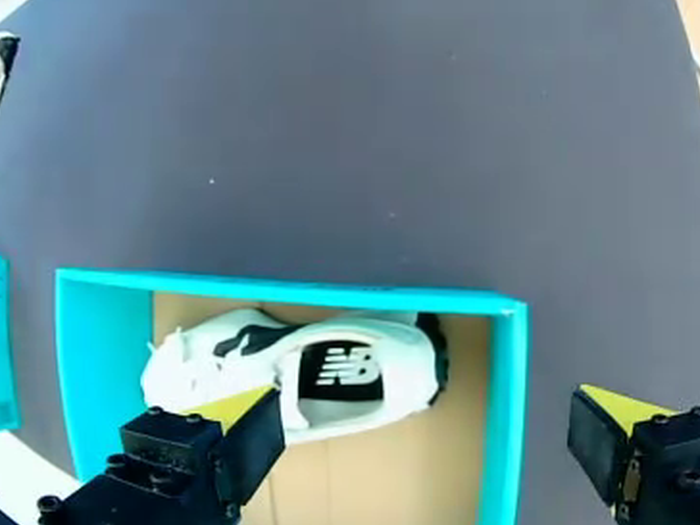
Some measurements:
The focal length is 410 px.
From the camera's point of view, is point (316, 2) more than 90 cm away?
nope
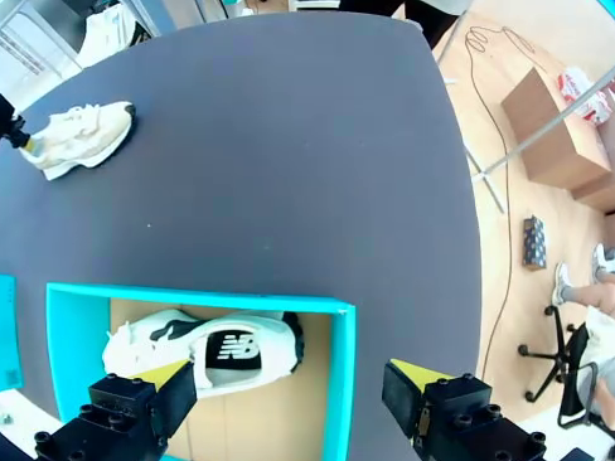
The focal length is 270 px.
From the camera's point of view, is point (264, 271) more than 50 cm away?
nope
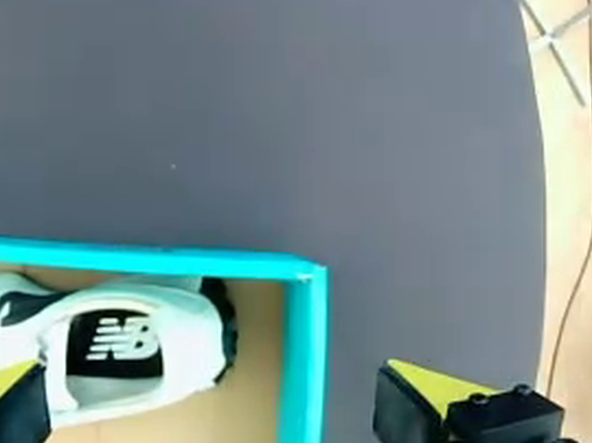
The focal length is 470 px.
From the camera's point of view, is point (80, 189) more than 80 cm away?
nope
